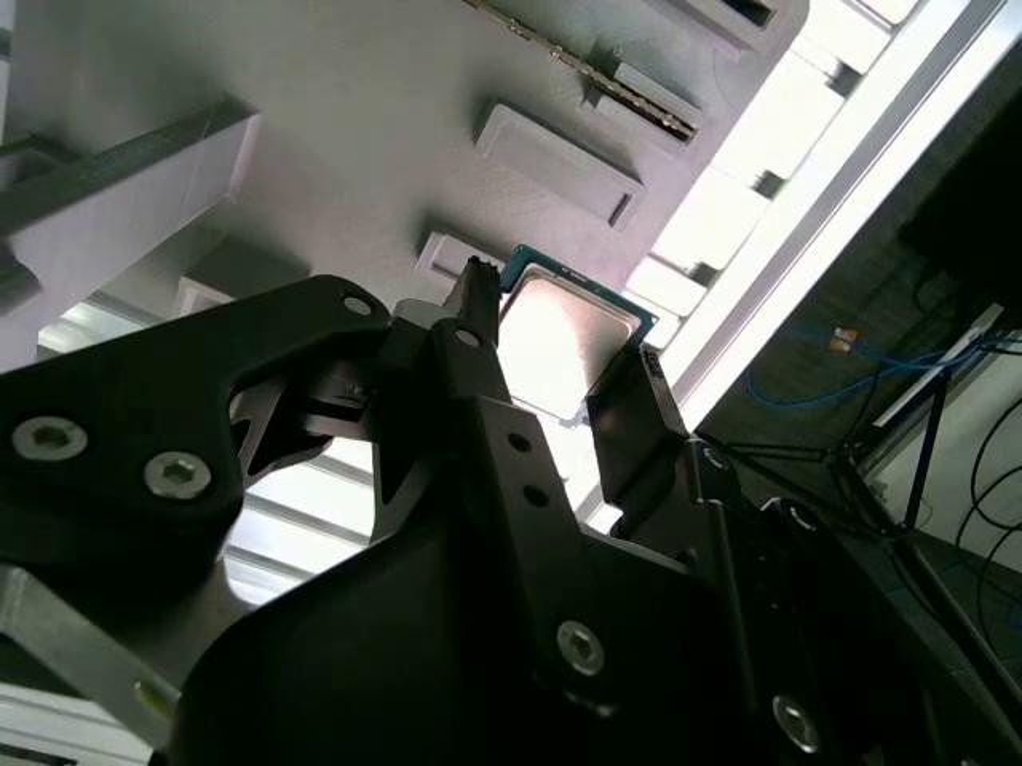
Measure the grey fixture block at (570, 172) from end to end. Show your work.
Physical size ≈ 5.8 cm
Edge pixels: (486, 125), (636, 210)
Size in the image = √((636 - 486)² + (210 - 125)²) = 172 px
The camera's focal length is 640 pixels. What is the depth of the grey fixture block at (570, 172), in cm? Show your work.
Depth = focal length · physical size / size in the image = 640 · 5.8 / 172 = 21.6 cm
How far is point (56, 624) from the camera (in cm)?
6.2
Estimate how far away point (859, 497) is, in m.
1.12
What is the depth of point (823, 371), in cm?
126.7
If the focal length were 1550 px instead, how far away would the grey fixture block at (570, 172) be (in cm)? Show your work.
Depth = focal length · physical size / size in the image = 1550 · 5.8 / 172 = 52.3 cm
